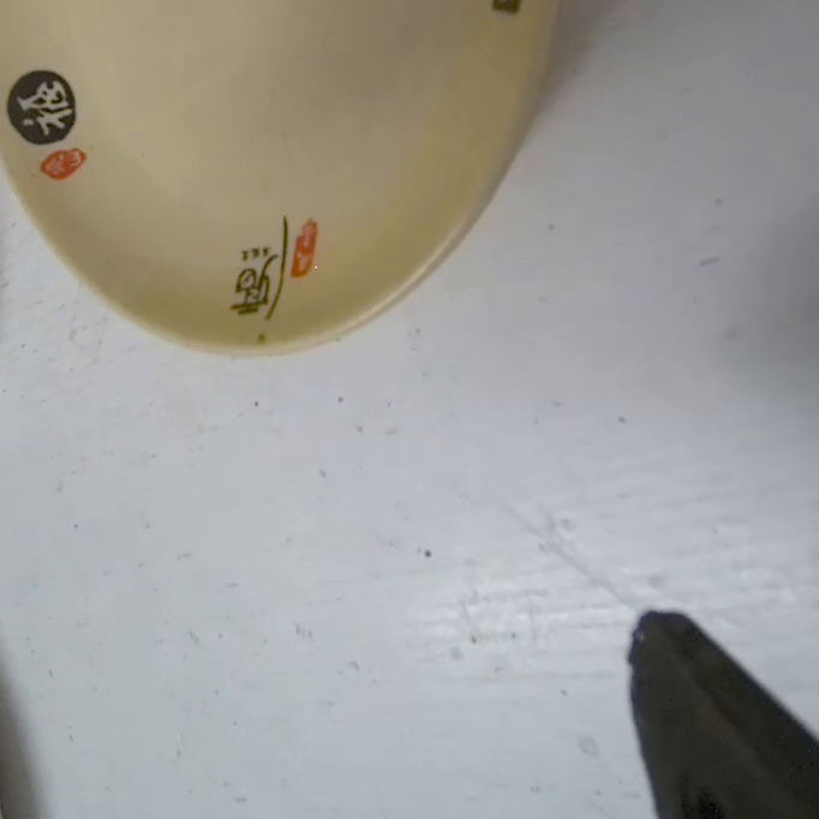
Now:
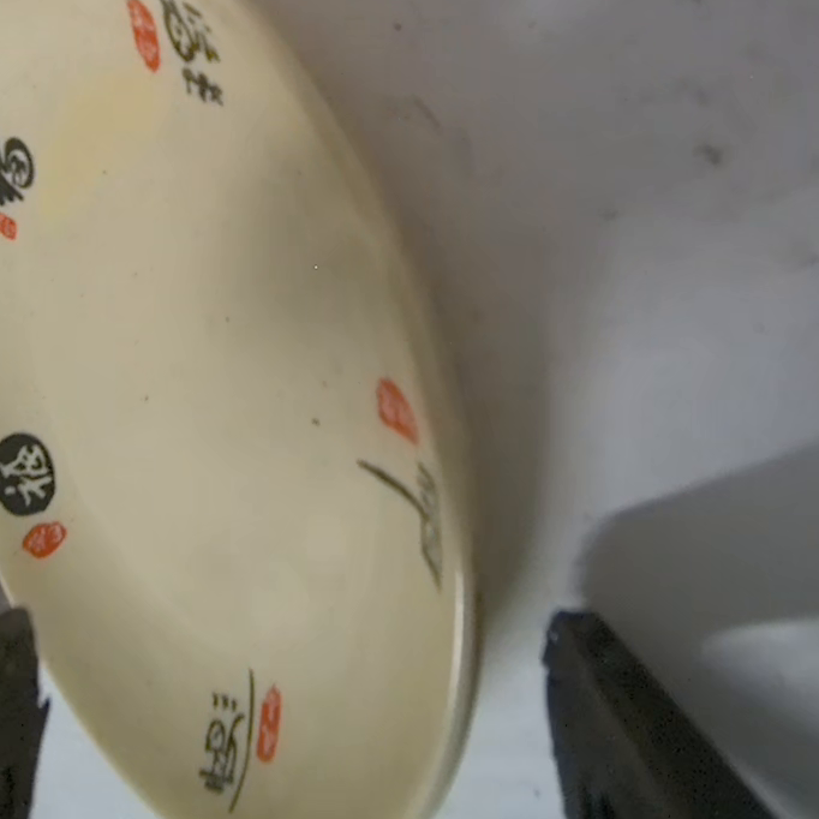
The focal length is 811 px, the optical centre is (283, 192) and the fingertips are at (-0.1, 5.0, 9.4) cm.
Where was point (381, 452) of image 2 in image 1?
out of view
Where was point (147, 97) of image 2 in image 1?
out of view
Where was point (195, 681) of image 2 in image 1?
[224, 245]
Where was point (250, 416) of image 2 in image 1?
out of view
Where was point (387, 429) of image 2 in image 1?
out of view
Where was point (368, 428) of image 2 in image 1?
out of view
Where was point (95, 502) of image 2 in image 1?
[118, 126]
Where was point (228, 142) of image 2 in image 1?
out of view
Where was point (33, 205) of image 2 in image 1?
out of view
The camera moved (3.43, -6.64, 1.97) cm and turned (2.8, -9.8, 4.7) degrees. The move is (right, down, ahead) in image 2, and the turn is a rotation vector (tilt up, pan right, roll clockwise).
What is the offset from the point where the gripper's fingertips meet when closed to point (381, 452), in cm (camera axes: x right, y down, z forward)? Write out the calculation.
Same point in image 1: out of view, so can't triangulate
Depth by eye ≈ 10.8 cm
Right of the camera ≈ 1.3 cm
Down from the camera ≈ 3.2 cm
From the fingertips = (right, down, depth) − fingertips = (1.3, 3.2, 10.8) − (-0.1, 5.0, 9.4) = (1.4, -1.8, 1.4) cm
Between the fingers? no
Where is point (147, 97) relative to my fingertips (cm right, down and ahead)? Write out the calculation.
Same point in image 1: out of view, so can't triangulate
Depth by eye ≈ 13.0 cm
Right of the camera = (x − centre x) × depth / focal length = (147 − 283) × 13.0 / 811 = -2.2 cm
Down from the camera = (y − centre y) × depth / focal length = (97 − 192) × 13.0 / 811 = -1.5 cm
From the fingertips = (right, down, depth) − fingertips = (-2.2, -1.5, 13.0) − (-0.1, 5.0, 9.4) = (-2.1, -6.5, 3.6) cm
Between the fingers? no
